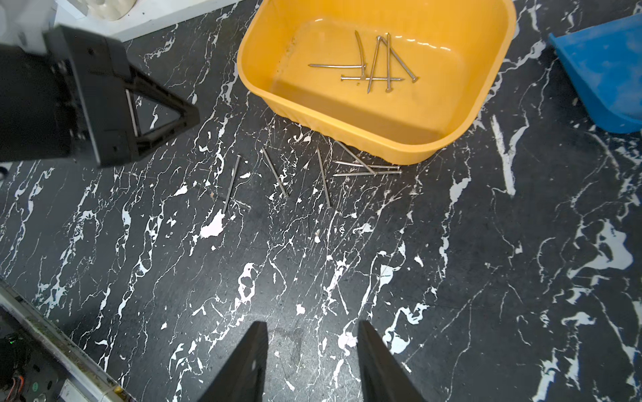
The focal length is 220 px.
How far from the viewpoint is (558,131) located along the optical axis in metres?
0.22

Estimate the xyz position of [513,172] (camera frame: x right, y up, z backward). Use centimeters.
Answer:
(19.9, 2.8, -22.1)

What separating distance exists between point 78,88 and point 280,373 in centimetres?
27.2

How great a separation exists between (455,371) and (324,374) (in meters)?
0.12

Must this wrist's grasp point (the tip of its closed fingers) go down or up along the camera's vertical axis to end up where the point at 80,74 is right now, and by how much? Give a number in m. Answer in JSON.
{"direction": "up", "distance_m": 0.116}

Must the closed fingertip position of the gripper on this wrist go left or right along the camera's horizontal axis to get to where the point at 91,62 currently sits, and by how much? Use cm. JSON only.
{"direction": "left", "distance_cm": 12.4}

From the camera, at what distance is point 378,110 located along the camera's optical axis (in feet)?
0.86

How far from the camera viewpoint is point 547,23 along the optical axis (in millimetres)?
239

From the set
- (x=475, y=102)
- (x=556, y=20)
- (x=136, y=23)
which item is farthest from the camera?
(x=136, y=23)

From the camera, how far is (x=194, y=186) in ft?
1.03

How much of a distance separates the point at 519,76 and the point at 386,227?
203 mm

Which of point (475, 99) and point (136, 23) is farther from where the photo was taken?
point (136, 23)

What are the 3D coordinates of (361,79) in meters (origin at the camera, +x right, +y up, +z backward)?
(0.061, 0.140, -0.274)

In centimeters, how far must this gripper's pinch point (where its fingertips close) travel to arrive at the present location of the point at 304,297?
16.0

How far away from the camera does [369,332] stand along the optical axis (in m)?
0.08

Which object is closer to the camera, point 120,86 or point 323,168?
point 120,86

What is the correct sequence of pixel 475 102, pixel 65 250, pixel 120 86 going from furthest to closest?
1. pixel 65 250
2. pixel 475 102
3. pixel 120 86

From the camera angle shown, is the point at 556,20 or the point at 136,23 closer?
the point at 556,20

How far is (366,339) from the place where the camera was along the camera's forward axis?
0.262ft

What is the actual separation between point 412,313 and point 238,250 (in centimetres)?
20.4

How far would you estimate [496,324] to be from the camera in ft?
0.66

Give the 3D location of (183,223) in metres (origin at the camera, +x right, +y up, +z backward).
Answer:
(-0.175, -0.025, -0.306)

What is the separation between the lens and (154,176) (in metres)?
0.34

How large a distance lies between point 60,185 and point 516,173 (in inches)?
25.58

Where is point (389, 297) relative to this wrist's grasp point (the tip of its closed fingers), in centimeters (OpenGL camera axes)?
(7.7, -3.8, -13.2)

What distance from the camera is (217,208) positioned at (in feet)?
0.98

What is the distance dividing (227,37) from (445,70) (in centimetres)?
31.8
